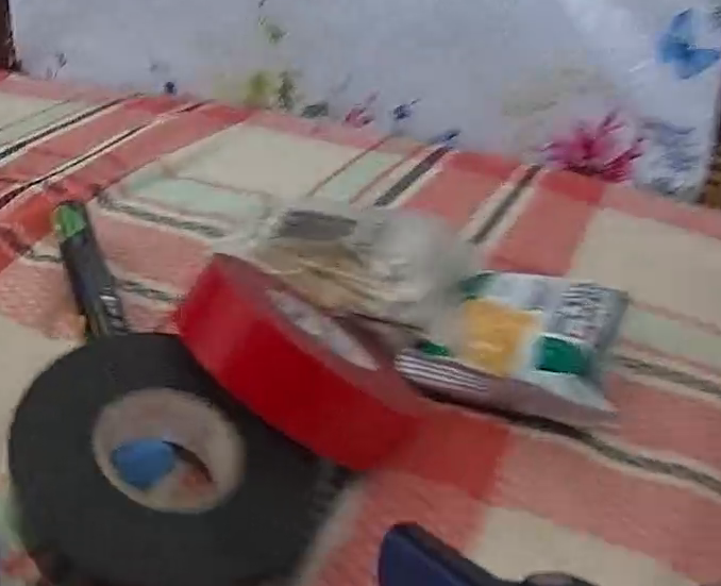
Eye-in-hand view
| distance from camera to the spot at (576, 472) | 22.0 centimeters |
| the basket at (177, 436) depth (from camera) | not found |
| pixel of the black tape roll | (152, 473) |
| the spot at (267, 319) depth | 18.4 centimeters |
